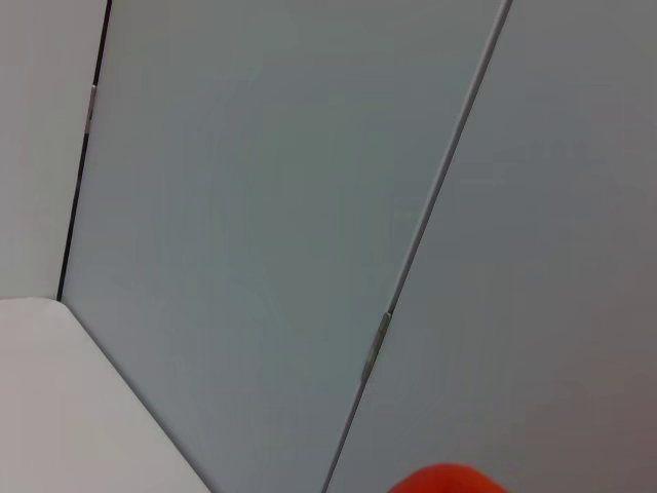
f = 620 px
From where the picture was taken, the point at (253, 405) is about 45 cm away.
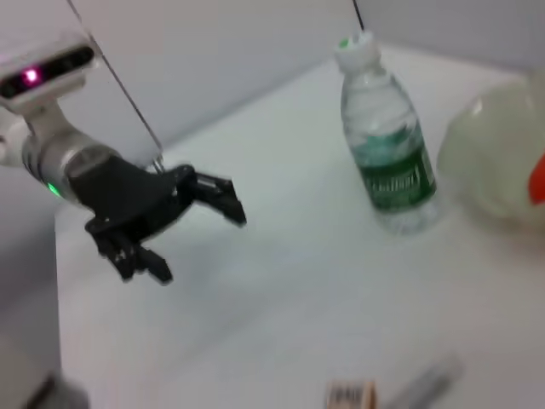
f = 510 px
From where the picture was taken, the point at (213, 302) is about 49 cm away.
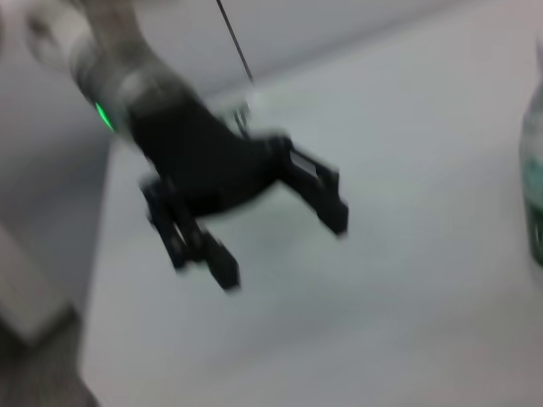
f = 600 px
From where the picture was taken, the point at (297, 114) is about 60 cm away.
